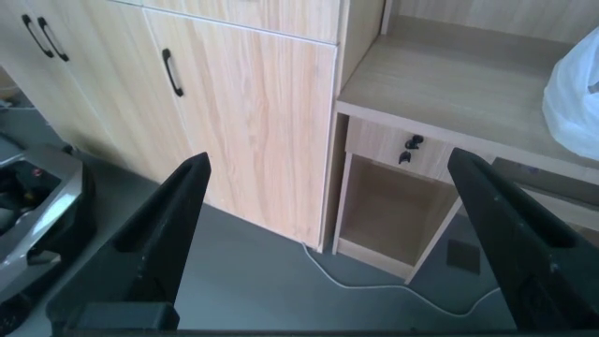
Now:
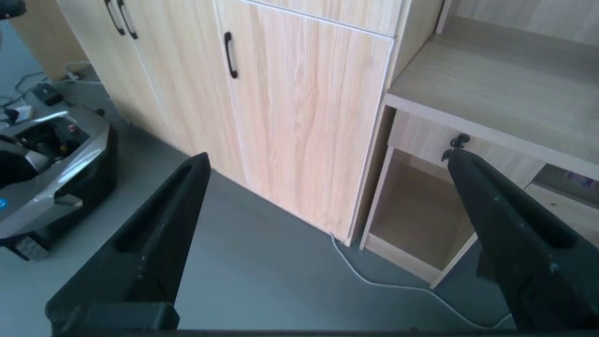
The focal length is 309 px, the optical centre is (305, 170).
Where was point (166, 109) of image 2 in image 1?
[113, 133]
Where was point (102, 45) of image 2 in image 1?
[30, 69]
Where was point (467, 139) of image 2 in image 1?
[421, 140]
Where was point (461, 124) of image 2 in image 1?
[414, 125]
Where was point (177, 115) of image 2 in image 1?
[126, 138]
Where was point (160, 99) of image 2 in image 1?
[105, 123]
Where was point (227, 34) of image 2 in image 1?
[166, 51]
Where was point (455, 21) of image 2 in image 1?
[398, 20]
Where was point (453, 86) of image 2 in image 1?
[402, 87]
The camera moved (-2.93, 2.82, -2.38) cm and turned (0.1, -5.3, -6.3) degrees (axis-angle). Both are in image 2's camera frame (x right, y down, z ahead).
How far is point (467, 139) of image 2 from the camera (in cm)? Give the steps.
Same point in image 1: (421, 140)
Lens distortion: small
Without the rotation = (421, 140) rotated by (-0.1, 5.3, 6.3) degrees = (458, 154)
Shift in y = 154 − 139 = 15 px
Pixels from centre = 154 − 170 = -16 px
Depth = (focal length × move down − pixels from centre × move ahead) / shift = (309 × 2.82 − (-16) × (-2.38)) / 15 = (871.38 − 38.08) / 15 = 833.3 / 15 = 55.6 cm
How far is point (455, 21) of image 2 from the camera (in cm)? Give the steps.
Same point in image 1: (398, 20)
Lens distortion: small
Without the rotation = (398, 20) rotated by (-0.1, 5.3, 6.3) degrees = (447, 28)
Shift in x = 447 − 455 = -8 px, too small to triangulate
Depth ≈ 76.6 cm
